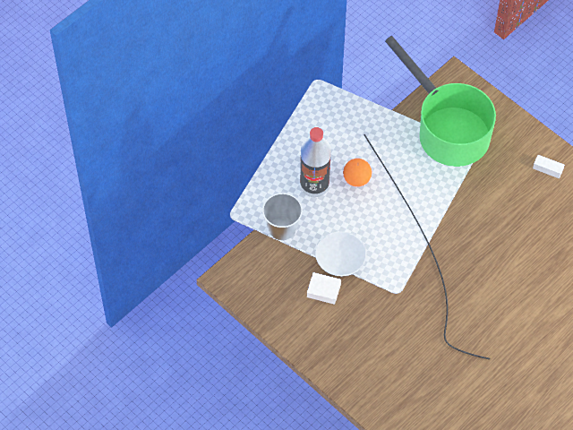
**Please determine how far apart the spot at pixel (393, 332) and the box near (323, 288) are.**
0.18 m

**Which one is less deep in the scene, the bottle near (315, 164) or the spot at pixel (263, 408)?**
the bottle near (315, 164)

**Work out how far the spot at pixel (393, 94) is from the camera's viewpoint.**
4.80 m

